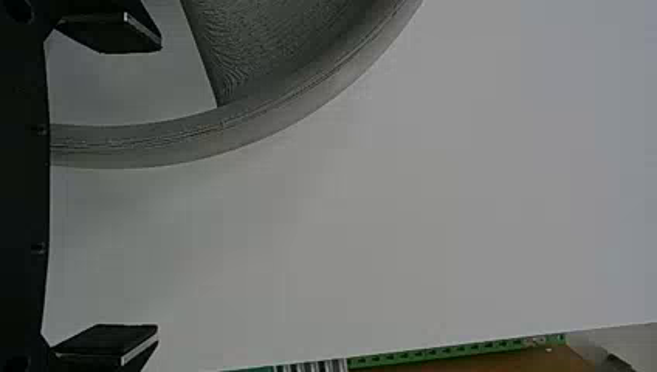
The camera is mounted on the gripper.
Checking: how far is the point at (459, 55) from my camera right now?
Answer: 21.7 cm
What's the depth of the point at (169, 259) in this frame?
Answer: 22.8 cm
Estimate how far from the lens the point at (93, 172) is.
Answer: 22.2 cm
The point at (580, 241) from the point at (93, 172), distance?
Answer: 33.5 cm
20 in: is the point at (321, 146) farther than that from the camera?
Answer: nope
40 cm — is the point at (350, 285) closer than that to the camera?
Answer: yep
